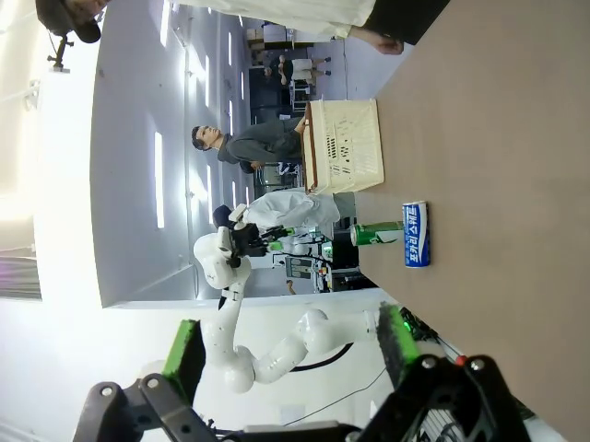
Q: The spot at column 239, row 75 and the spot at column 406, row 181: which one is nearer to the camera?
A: the spot at column 406, row 181
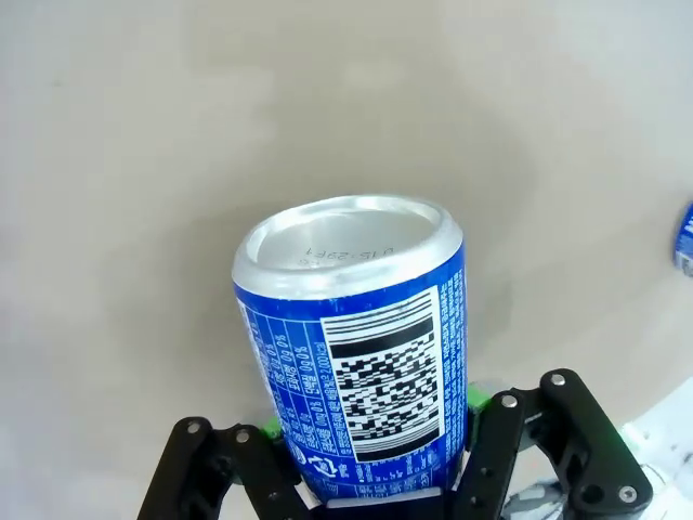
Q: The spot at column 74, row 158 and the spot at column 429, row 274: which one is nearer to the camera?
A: the spot at column 429, row 274
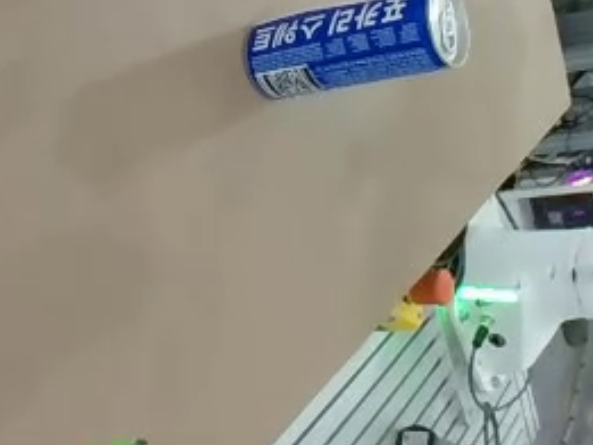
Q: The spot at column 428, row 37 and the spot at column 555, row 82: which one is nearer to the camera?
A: the spot at column 428, row 37
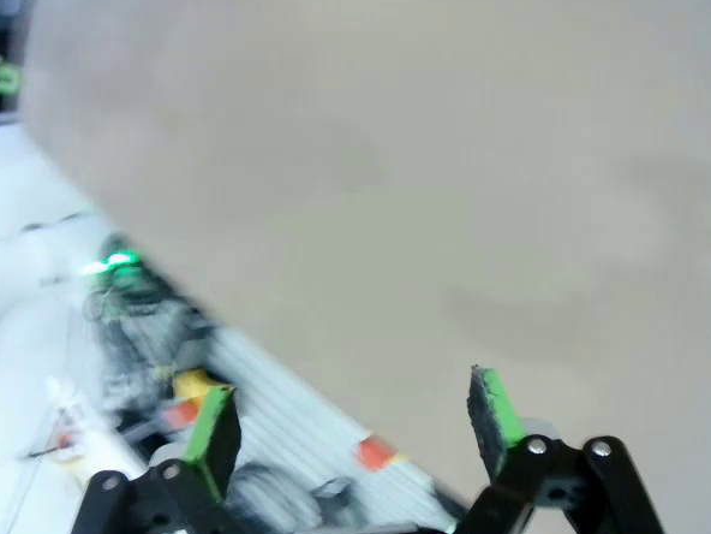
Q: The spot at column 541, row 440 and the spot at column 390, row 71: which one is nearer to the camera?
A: the spot at column 541, row 440
